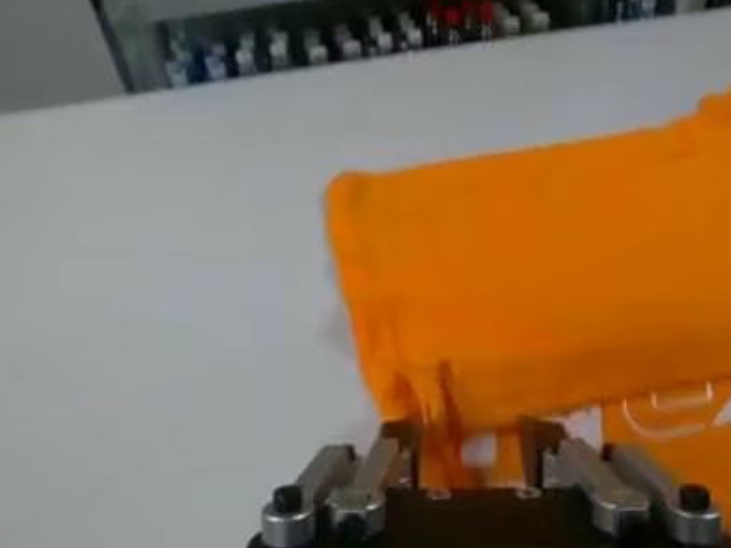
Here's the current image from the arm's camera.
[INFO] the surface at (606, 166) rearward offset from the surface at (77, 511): 14.2 cm.
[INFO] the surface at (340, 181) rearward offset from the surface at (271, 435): 14.7 cm.
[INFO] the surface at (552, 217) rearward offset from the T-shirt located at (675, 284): 6.6 cm.
